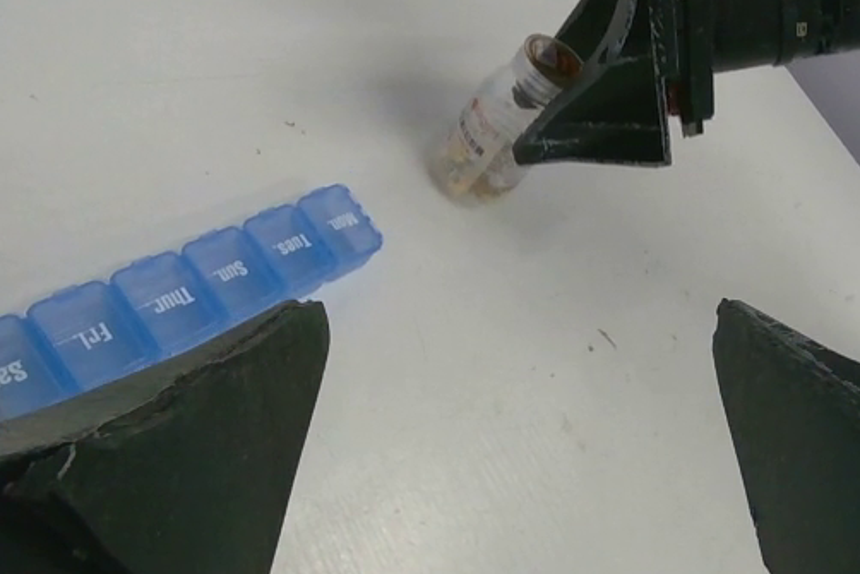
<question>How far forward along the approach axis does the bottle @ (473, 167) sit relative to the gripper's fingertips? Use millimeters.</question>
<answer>190 millimeters</answer>
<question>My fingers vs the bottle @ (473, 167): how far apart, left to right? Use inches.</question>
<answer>left: 1.0 inches</answer>
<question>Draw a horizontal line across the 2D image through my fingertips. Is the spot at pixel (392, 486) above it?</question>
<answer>no</answer>
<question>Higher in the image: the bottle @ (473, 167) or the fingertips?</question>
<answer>the bottle @ (473, 167)</answer>
